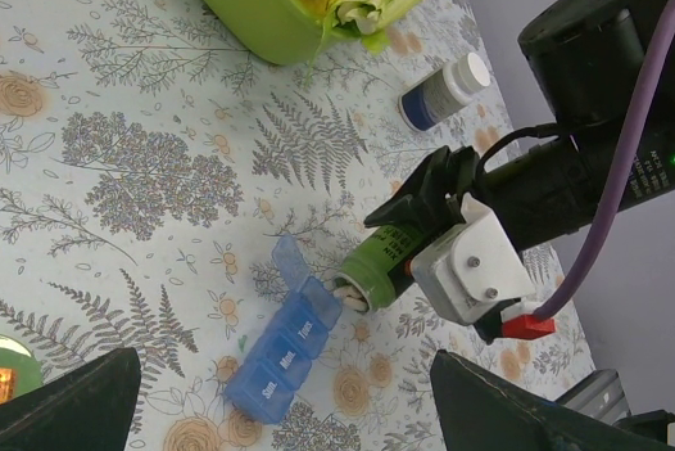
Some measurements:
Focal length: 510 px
How about the bottle at (449, 90), does it exceed 0.78 in across? Reply YES or NO.
Answer:
YES.
Give the depth of the white cap relative to the camera.
Answer:
Approx. 19.8 in.
